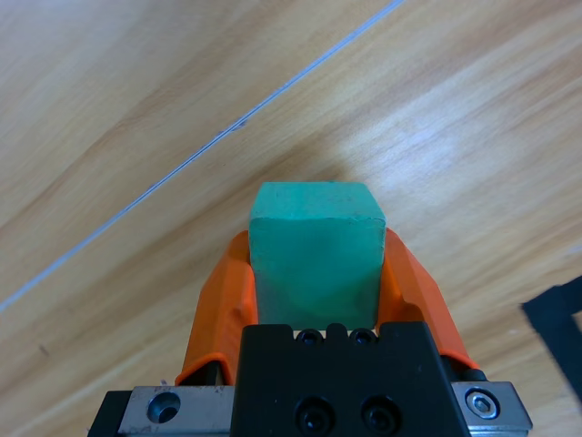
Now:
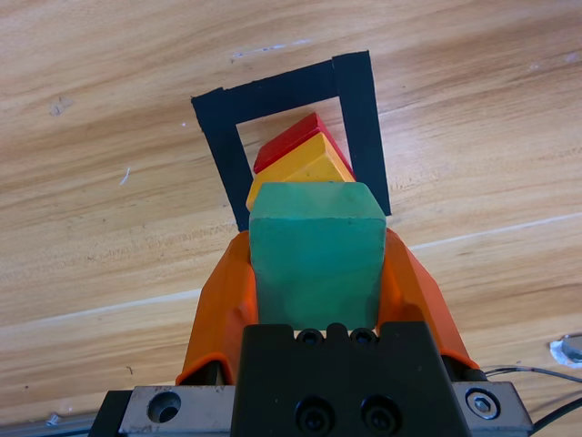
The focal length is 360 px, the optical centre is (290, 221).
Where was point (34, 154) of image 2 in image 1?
hidden
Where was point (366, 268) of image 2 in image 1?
moved
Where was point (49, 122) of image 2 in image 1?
hidden
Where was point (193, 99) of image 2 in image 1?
[521, 305]
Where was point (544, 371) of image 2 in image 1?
out of view
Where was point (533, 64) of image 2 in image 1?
out of view
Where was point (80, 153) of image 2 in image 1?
hidden
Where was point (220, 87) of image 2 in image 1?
[553, 285]
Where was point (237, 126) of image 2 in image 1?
[576, 315]
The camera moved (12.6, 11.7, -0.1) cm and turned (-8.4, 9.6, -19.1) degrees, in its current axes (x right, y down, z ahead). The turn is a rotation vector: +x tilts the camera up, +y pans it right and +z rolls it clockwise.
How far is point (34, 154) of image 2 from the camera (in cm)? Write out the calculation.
Same point in image 1: hidden, so can't triangulate
Depth ≈ 22.2 cm
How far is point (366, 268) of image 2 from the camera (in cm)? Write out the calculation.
Same point in image 1: it moved, so can't triangulate
Depth ≈ 11.1 cm
